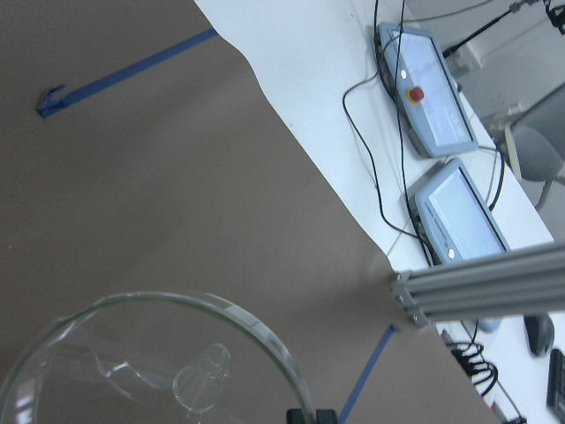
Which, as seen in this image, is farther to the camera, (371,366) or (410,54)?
(410,54)

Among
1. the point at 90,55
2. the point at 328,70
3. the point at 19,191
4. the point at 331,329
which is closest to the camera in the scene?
the point at 19,191

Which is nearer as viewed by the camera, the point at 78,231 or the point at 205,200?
the point at 78,231

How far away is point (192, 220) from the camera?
14.98 inches

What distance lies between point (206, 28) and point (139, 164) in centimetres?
19.0

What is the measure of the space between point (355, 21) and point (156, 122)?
0.598 metres

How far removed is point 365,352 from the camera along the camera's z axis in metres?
0.457

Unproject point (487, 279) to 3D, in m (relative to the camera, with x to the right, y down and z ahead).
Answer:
(0.213, 0.068, 0.426)

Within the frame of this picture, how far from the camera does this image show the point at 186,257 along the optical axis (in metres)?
0.366

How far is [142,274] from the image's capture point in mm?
339

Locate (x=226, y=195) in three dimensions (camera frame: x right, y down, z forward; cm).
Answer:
(-5.6, -1.8, 41.0)

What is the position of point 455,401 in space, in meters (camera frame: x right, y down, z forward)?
(0.220, 0.238, 0.518)

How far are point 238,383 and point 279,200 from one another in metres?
0.189

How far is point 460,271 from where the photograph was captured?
448mm

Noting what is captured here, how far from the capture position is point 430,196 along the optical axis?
75.7 centimetres

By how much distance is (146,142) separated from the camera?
0.377 meters

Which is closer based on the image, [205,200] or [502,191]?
[205,200]

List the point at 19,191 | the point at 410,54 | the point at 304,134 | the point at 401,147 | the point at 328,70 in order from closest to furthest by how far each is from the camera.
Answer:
the point at 19,191 → the point at 304,134 → the point at 328,70 → the point at 401,147 → the point at 410,54

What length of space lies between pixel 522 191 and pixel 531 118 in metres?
0.601

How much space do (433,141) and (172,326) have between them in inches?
25.88

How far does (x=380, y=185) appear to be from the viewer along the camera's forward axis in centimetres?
72.8

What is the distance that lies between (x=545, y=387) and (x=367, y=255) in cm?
61.7

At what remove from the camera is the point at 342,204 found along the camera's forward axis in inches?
19.77
